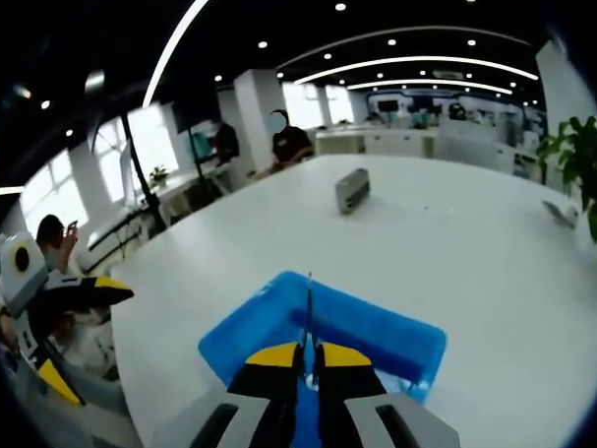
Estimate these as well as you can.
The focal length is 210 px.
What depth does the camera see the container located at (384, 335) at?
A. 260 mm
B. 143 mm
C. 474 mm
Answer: B
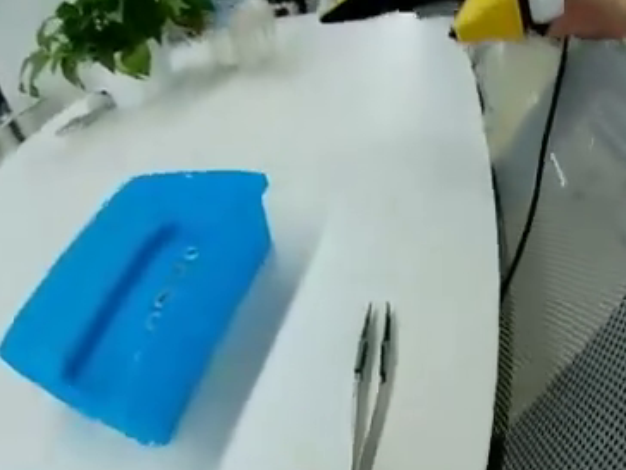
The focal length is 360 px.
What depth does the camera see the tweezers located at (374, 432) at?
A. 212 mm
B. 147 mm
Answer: B
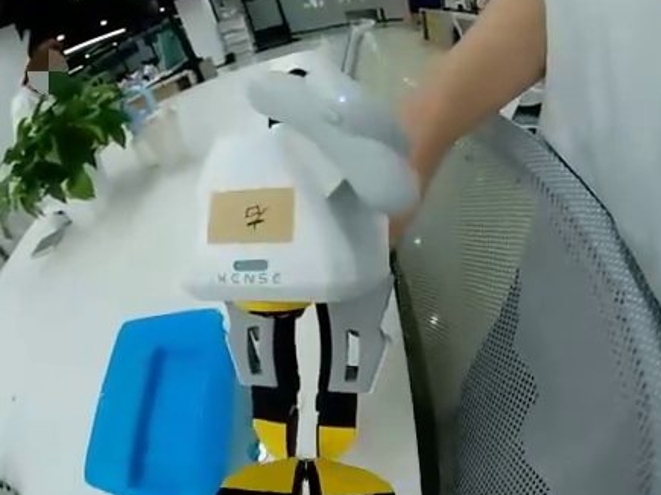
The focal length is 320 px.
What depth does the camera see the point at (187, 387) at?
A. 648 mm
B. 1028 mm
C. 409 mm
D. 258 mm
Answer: D
